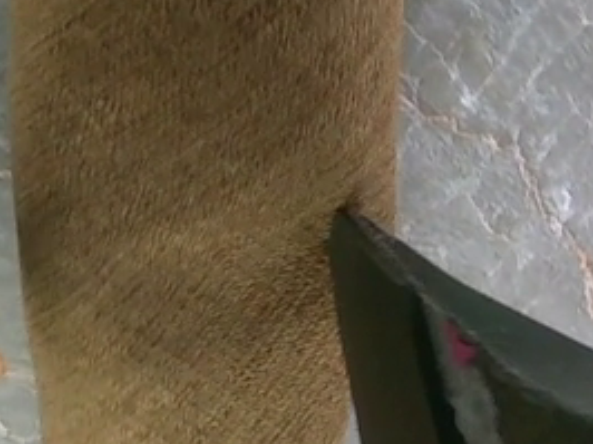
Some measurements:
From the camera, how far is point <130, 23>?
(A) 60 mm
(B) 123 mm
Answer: B
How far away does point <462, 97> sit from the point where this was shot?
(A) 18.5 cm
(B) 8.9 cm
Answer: A
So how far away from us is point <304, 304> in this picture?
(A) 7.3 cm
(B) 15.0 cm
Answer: B
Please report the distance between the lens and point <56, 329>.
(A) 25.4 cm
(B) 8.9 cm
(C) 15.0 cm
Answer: C
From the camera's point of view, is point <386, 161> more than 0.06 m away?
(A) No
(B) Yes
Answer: B
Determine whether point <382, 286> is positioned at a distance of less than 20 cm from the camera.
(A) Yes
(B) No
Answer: A
